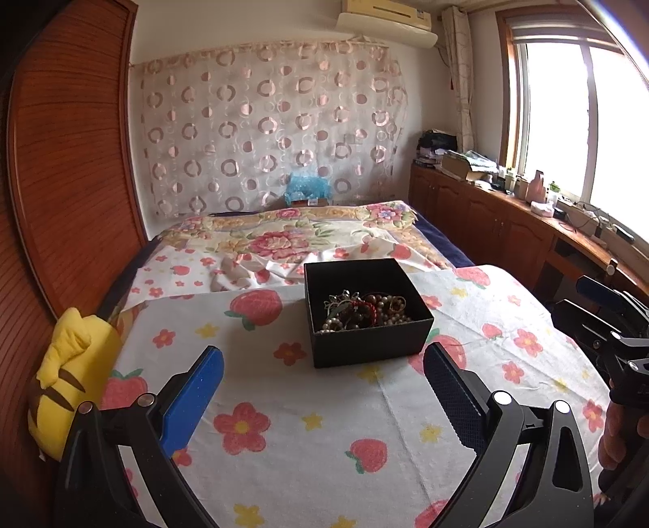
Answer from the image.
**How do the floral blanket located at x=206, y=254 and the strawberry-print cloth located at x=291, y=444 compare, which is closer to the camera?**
The strawberry-print cloth.

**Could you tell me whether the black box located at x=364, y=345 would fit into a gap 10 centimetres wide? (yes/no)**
No.

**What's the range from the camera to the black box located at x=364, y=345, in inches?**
About 9.6 inches.

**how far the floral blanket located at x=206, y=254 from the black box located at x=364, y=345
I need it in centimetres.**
About 95.8 centimetres.

